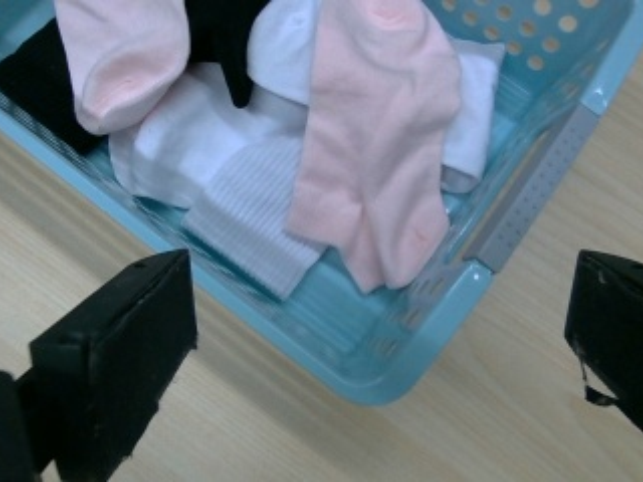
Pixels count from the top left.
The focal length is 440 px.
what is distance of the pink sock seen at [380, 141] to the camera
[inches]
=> Approximately 8.5 inches.
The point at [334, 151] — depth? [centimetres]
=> 22.3 centimetres.
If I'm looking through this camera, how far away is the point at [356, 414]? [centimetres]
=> I'd say 22.3 centimetres.
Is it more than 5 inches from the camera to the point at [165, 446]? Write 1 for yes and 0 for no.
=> 1
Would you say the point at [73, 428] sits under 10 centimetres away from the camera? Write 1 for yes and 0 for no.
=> 1
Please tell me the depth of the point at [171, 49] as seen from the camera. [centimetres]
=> Roughly 21.8 centimetres from the viewpoint.
